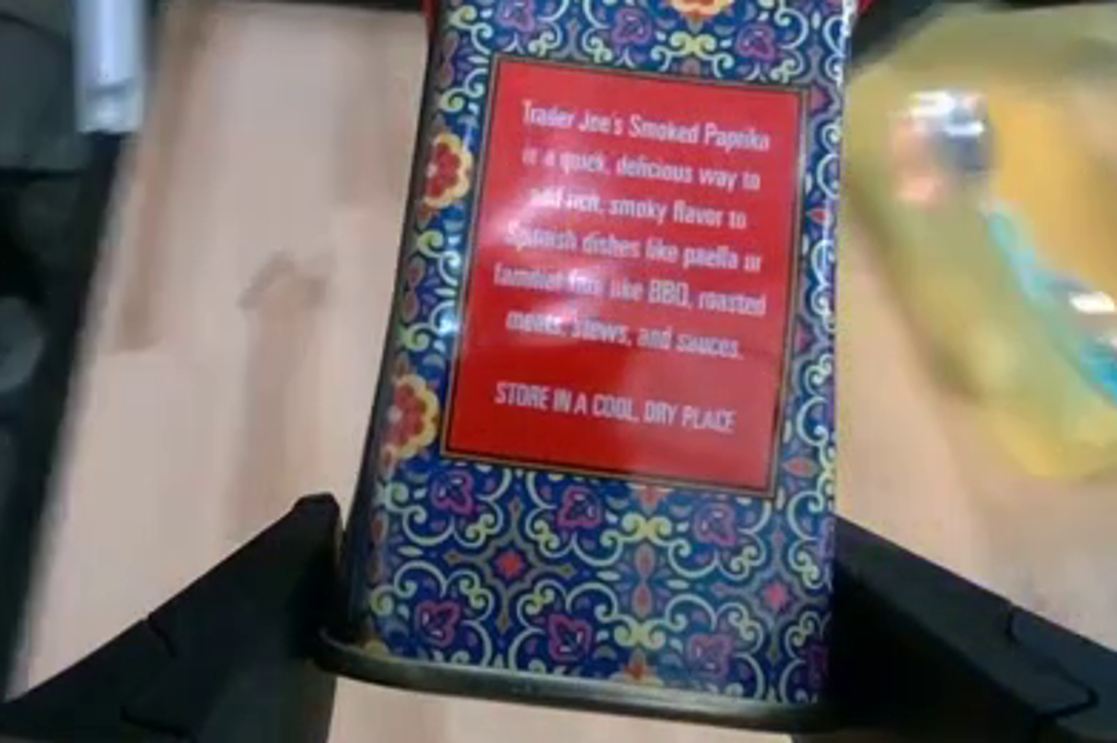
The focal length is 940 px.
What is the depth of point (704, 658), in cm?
7.7
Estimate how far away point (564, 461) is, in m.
0.08
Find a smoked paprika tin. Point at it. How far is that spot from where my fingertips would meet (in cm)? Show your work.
Where the fingertips would meet: at (571, 547), depth ≈ 10.9 cm
Smoked paprika tin: at (584, 561), depth ≈ 7.8 cm
Ahead = object depth - fingertip depth = 7.8 - 10.9 = -3.1 cm
Right of the fingertips ≈ -0.2 cm
Down from the fingertips ≈ -0.4 cm
Straight-line distance = √(ahead² + right² + down²) = √((-3.1)² + (-0.2)² + (-0.4)²) = 3.1 cm
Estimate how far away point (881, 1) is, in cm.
18.4
